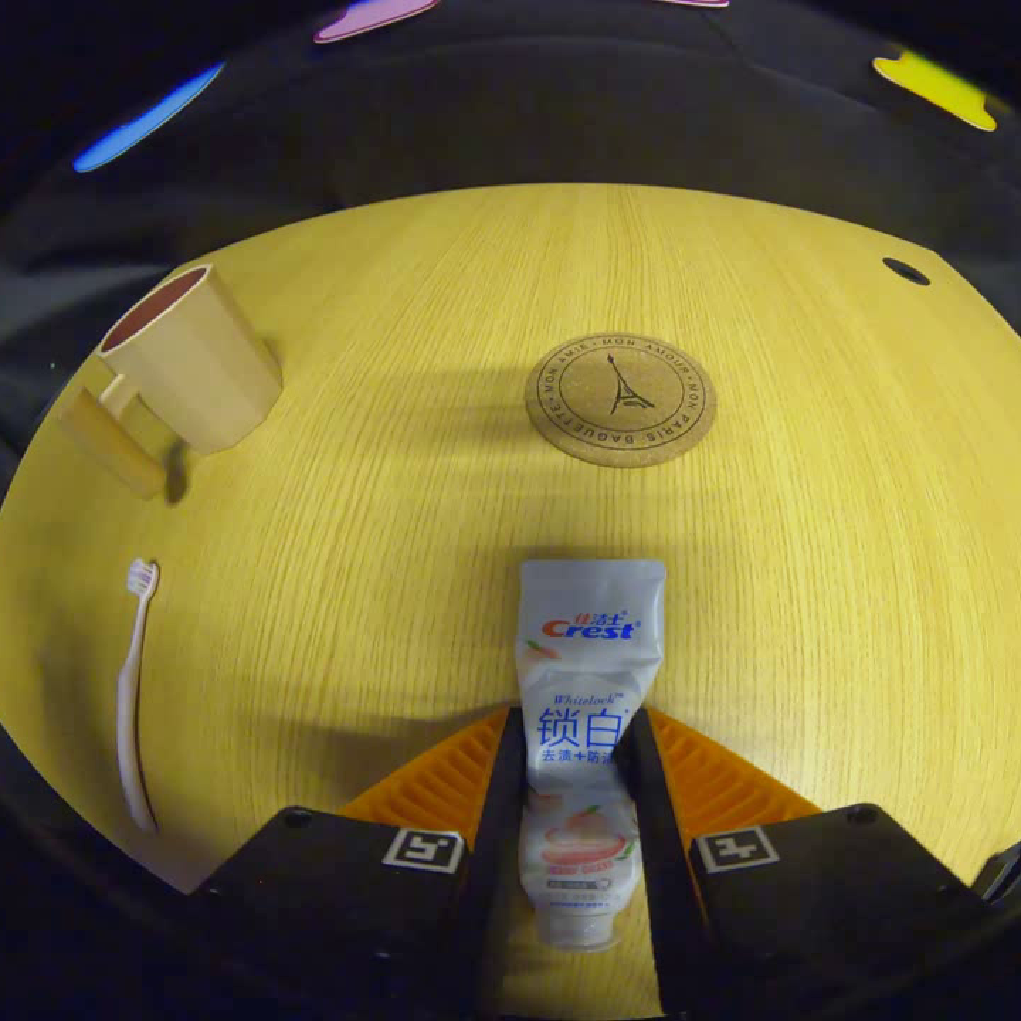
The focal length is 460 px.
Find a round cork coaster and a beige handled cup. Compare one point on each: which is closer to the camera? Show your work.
Round cork coaster: pixel (620, 399), depth ≈ 21.7 cm
Beige handled cup: pixel (210, 352), depth ≈ 15.8 cm
Comparison: 15.8 < 21.7
Closer: beige handled cup
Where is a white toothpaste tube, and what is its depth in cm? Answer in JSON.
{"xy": [589, 621], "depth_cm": 13.2}
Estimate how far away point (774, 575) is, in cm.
17.3
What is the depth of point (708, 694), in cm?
15.1
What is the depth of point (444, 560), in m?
0.179
